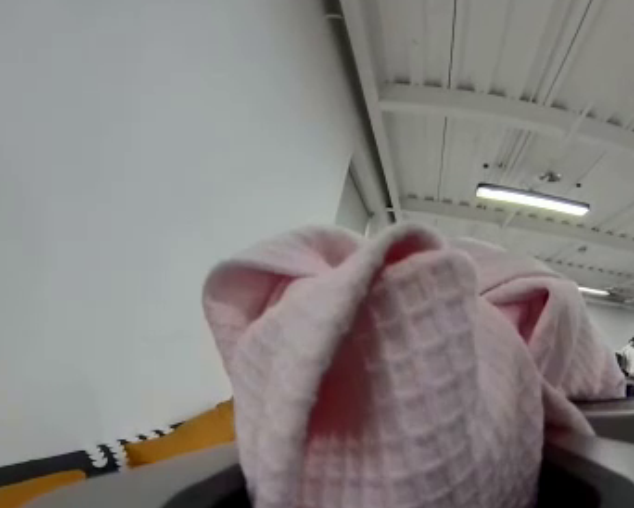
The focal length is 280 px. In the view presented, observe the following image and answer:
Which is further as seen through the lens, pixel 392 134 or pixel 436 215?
pixel 436 215

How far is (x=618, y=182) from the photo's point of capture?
196.1cm

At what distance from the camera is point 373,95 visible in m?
2.153

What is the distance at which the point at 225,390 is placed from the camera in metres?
1.247

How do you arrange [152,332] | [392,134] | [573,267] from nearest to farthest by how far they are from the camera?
[152,332], [392,134], [573,267]

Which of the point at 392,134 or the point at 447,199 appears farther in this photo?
the point at 447,199

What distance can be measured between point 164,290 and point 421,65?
229.5cm

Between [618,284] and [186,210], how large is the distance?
6210 millimetres

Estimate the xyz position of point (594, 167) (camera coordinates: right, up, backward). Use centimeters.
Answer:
(278.1, 105.0, -199.5)

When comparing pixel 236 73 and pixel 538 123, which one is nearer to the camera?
pixel 236 73

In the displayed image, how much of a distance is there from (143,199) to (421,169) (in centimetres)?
329.3

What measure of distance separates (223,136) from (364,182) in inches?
100.16

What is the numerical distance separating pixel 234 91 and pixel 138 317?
0.928m

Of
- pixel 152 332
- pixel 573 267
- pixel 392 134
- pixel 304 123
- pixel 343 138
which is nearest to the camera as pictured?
pixel 152 332

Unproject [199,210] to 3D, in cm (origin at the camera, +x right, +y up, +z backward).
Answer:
(-44.5, 16.8, -107.3)

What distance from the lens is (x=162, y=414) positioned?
2.963 feet

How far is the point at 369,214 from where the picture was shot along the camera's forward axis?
14.687ft

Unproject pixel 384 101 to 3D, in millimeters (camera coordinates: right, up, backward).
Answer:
(516, 1317, -2228)

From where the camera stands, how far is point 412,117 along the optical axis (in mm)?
2563

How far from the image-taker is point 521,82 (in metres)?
1.658

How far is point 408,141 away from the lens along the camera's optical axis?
2.956m

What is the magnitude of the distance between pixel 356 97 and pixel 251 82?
5.052 ft

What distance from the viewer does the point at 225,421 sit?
0.982 metres
